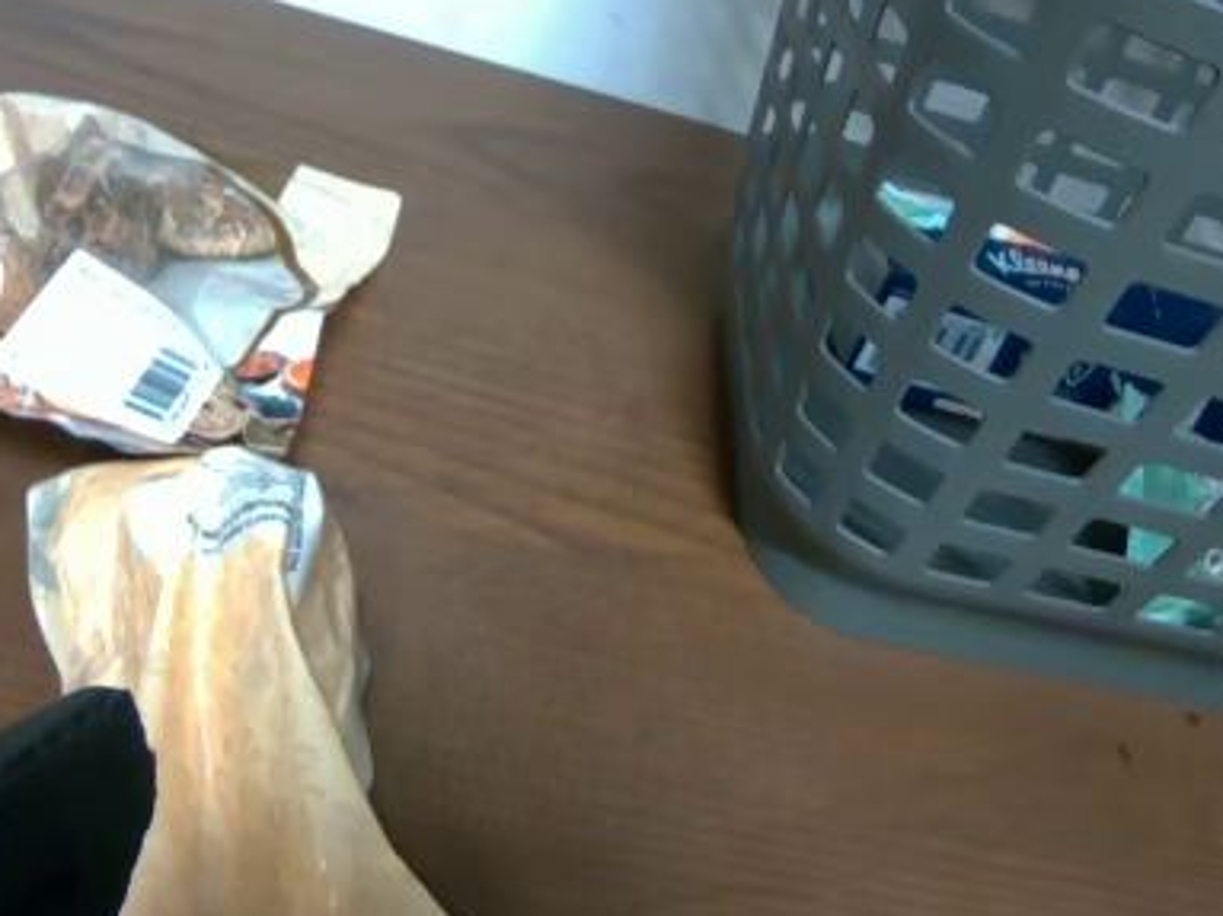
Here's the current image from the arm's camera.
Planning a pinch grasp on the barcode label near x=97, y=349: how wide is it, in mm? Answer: 49 mm.
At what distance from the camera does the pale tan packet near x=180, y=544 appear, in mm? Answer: 220 mm.
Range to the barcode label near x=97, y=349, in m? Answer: 0.271 m.
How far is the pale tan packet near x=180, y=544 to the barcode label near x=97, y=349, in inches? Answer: 3.2 in.
